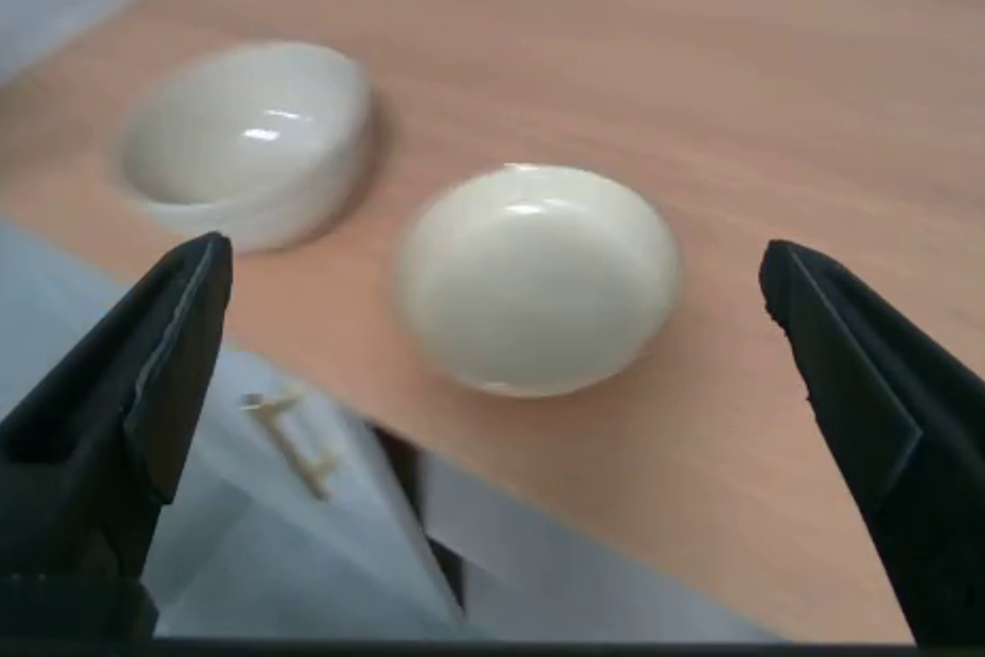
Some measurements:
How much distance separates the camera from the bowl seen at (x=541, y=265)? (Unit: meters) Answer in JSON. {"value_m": 0.35}
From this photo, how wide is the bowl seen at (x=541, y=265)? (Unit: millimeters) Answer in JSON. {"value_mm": 133}
